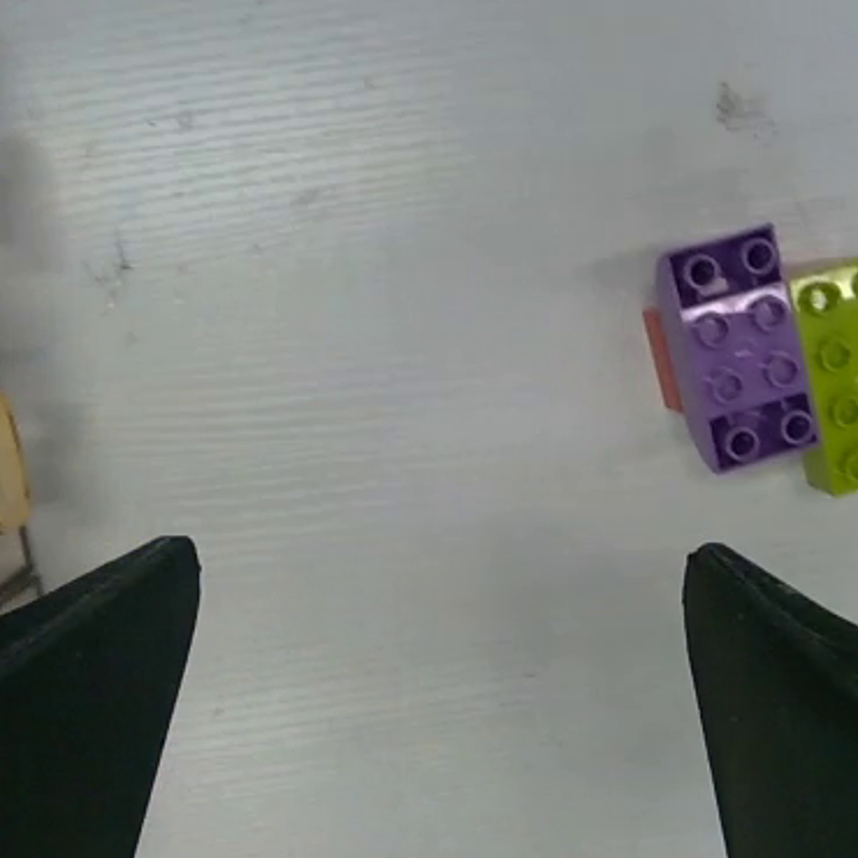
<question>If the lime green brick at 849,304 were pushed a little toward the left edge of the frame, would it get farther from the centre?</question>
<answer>no</answer>
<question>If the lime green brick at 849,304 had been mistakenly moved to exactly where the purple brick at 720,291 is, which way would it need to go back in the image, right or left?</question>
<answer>right</answer>
